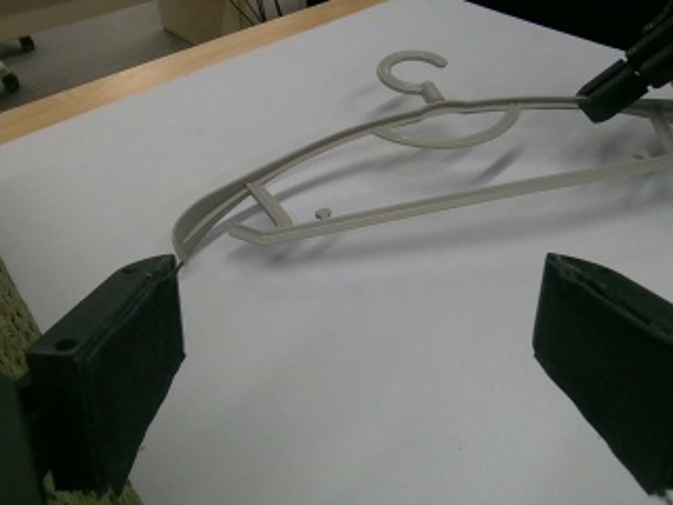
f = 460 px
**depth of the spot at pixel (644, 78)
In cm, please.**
33.2 cm

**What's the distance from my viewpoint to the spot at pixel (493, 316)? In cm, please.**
26.8 cm

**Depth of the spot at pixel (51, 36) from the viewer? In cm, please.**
183.9 cm

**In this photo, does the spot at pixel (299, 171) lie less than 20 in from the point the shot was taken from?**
yes

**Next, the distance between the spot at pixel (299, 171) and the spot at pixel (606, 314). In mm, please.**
292 mm

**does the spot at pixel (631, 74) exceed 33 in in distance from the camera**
no

